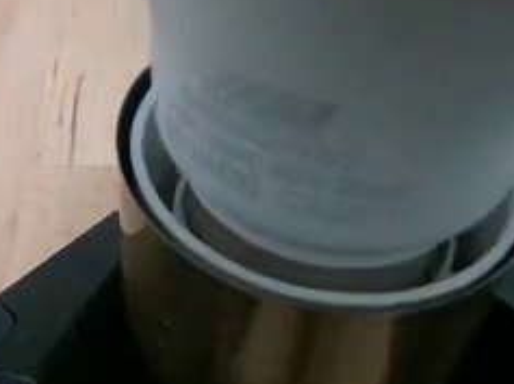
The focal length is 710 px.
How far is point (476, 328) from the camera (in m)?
0.076
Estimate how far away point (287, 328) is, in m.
0.067
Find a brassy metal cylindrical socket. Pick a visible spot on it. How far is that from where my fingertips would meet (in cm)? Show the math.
Where the fingertips would meet: at (281, 241), depth ≈ 11.0 cm
Brassy metal cylindrical socket: at (300, 365), depth ≈ 7.0 cm
Forward = object depth - fingertip depth = 7.0 - 11.0 = -4.0 cm
Right of the fingertips ≈ -0.2 cm
Down from the fingertips ≈ 0.6 cm
Distance = √(forward² + right² + down²) = √((-4.0)² + (-0.2)² + 0.6²) = 4.0 cm
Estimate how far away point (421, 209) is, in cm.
6.3
